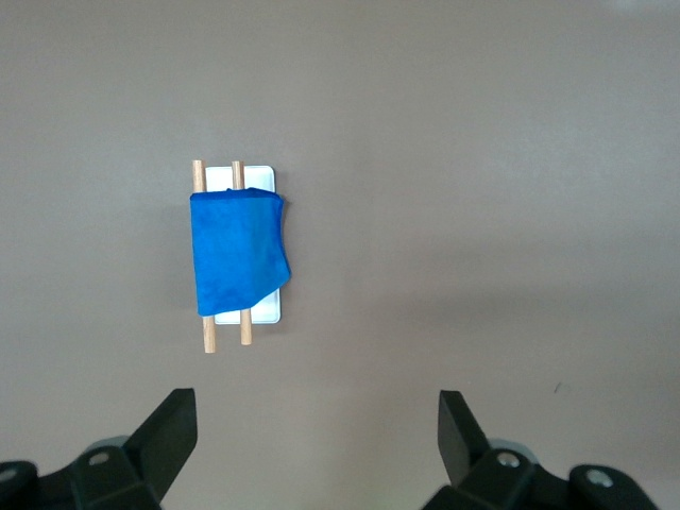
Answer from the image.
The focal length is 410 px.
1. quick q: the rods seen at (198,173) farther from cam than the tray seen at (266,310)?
no
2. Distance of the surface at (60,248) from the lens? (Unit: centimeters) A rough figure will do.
approximately 63 cm
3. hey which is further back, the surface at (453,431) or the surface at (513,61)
the surface at (513,61)
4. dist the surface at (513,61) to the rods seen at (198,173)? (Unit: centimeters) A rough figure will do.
approximately 48 cm
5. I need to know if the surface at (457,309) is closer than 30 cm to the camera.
no
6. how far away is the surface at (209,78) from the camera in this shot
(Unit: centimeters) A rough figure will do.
approximately 60 cm
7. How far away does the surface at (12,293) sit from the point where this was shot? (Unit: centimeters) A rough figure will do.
approximately 64 cm
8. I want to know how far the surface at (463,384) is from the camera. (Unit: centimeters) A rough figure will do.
approximately 67 cm
